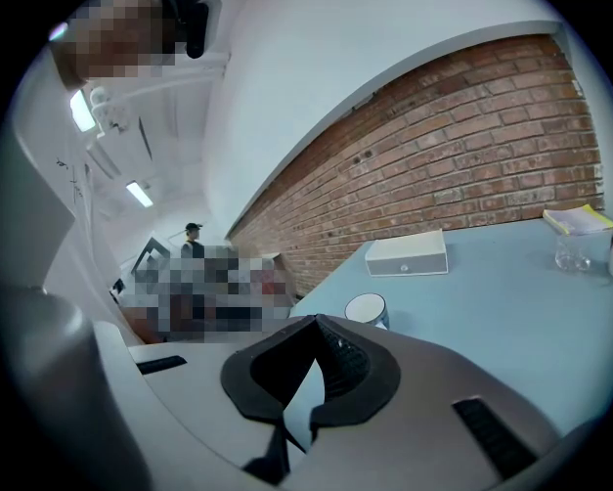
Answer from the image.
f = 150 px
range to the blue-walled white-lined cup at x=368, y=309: 0.24m
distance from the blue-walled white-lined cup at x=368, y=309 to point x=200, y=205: 4.81m
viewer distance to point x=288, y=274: 1.86m
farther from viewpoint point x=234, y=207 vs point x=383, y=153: point x=234, y=207
